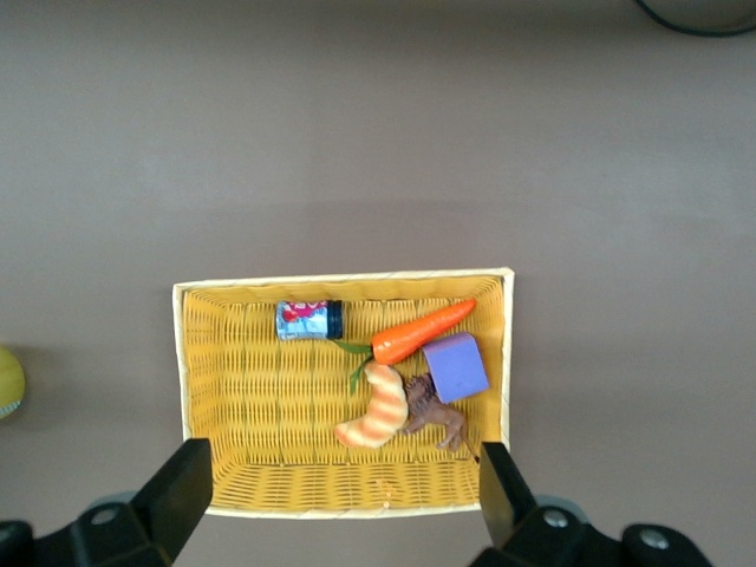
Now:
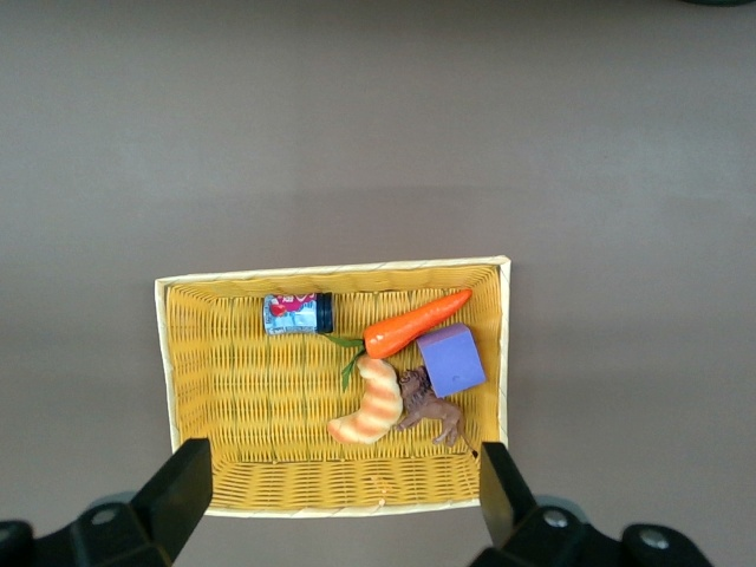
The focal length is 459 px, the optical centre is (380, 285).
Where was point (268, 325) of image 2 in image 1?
[281, 330]
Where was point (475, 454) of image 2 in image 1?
[477, 459]
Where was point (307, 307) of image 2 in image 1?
[318, 314]
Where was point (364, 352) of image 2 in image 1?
[372, 358]
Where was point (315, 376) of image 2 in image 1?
[324, 381]
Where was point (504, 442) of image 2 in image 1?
[505, 444]
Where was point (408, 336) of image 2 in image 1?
[414, 343]
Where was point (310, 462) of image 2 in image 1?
[316, 465]
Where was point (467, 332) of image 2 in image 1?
[471, 340]
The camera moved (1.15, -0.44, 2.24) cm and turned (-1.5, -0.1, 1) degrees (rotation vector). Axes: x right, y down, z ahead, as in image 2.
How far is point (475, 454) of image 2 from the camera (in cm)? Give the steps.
In image 1: (477, 459)
Lens distortion: small
With the camera's turn undone = (477, 459) rotated by (1.5, 0.1, -1) degrees = (480, 444)
Parallax in y = 444 − 454 = -10 px
Pixels from centre = 444 − 285 = 159 px
Depth = (focal length × move down − pixels from centre × move ahead) / parallax = (459 × (-0.44) − 159 × 2.24) / (-10) = (-201.96 − 356.16) / (-10) = -558.12 / (-10) = 55.8 cm
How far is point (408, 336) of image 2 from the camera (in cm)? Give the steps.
In image 1: (414, 343)
Lens distortion: small
With the camera's turn undone = (414, 343) rotated by (1.5, 0.1, -1) degrees = (416, 330)
Parallax in x = 416 − 408 = 8 px, too small to triangulate
Estimated depth ≈ 53.6 cm
